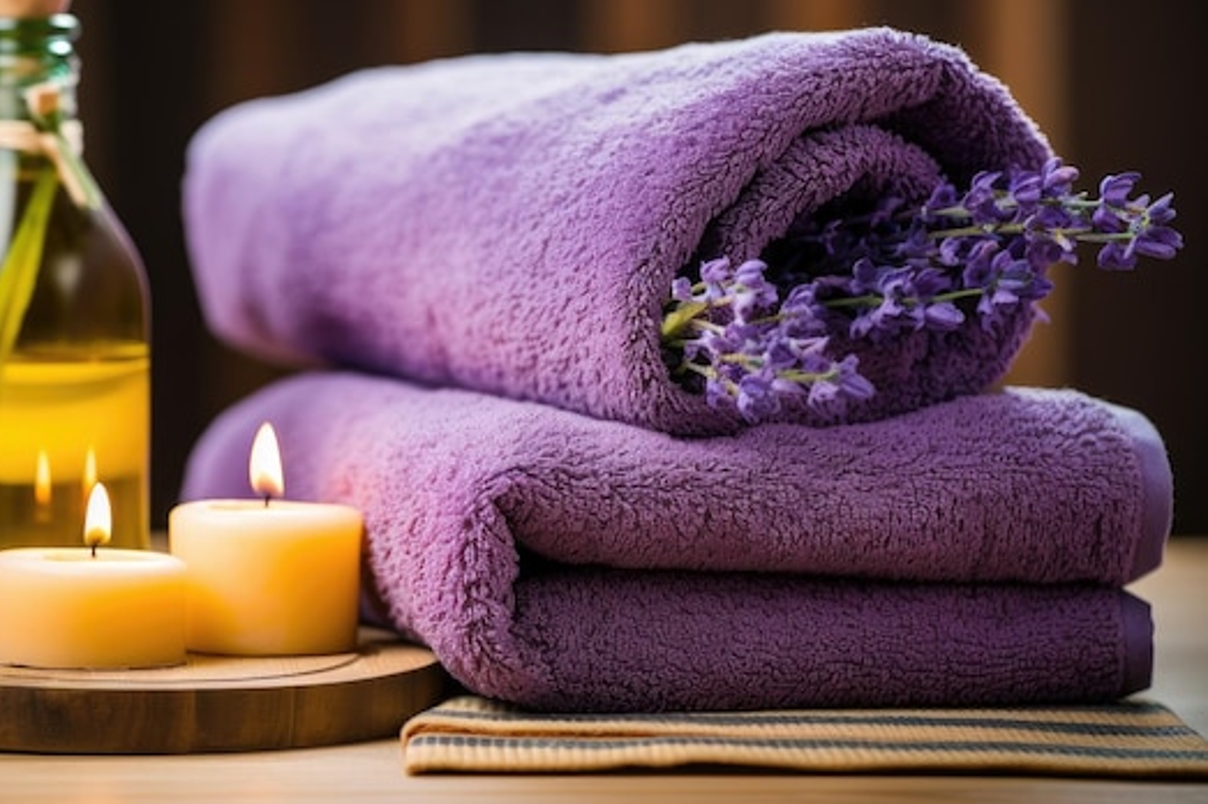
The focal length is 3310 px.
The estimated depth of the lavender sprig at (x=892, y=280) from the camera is 37.2 inches.
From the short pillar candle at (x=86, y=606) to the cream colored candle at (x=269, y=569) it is 2.5 inches.
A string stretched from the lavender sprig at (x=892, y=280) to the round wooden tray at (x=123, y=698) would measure 9.7 inches.
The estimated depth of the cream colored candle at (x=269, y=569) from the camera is 38.7 inches.
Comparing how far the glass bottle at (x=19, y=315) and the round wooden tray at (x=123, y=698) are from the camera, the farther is the glass bottle.
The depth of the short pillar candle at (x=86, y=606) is 37.1 inches.
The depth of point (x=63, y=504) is 42.2 inches.
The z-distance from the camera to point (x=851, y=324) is 37.9 inches.
